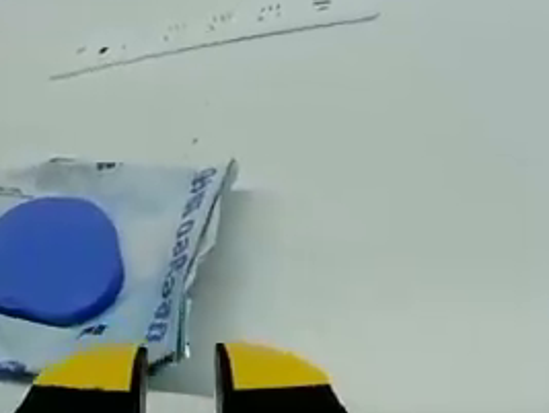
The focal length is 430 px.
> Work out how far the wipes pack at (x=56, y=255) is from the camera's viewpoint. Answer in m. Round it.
approx. 0.20 meters
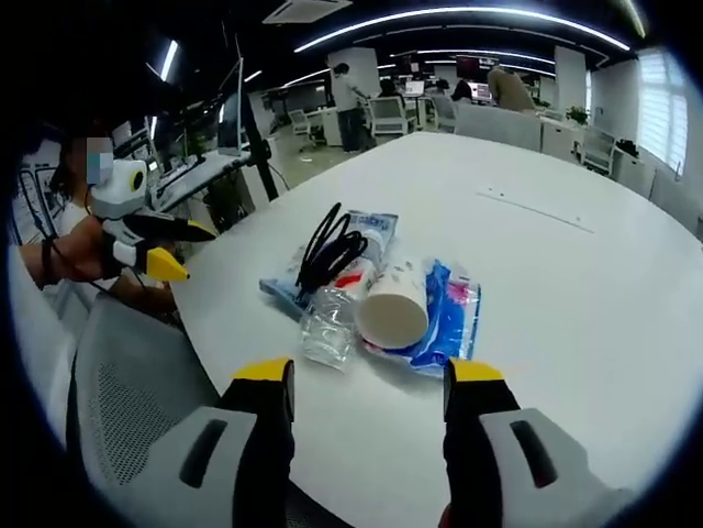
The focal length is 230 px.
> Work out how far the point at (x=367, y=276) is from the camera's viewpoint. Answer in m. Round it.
approx. 0.24 meters
